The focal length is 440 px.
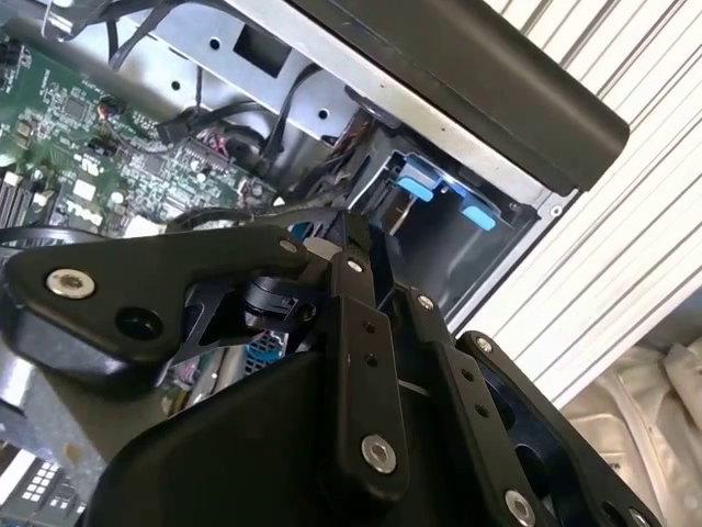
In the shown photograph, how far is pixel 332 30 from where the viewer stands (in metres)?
0.146

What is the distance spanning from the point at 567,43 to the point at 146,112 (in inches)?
11.79

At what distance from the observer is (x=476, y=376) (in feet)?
0.307

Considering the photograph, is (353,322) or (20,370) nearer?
(20,370)

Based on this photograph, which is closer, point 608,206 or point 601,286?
point 608,206

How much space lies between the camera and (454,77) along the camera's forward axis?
6.04 inches

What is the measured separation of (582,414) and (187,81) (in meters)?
0.659

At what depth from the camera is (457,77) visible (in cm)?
15.3

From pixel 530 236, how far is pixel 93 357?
0.173 meters

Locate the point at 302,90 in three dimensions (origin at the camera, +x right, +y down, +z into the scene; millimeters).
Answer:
(-24, -87, 219)

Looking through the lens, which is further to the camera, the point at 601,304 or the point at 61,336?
the point at 601,304

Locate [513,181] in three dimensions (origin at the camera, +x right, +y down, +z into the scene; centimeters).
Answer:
(6.6, -3.2, 17.4)

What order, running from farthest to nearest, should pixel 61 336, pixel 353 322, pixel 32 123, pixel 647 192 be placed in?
pixel 647 192
pixel 32 123
pixel 353 322
pixel 61 336

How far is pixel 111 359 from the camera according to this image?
6.1 centimetres

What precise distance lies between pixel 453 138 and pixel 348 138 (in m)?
0.083

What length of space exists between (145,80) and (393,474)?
0.317 metres

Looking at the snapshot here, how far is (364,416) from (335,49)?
0.126 m

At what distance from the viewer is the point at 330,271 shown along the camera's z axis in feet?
0.363

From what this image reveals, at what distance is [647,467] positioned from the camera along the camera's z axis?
0.554 metres

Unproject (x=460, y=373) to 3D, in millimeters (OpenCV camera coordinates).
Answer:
(23, 23, 91)

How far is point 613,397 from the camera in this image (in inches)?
25.15

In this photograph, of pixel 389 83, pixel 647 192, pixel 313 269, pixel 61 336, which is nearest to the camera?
pixel 61 336

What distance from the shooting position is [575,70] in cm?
31.4
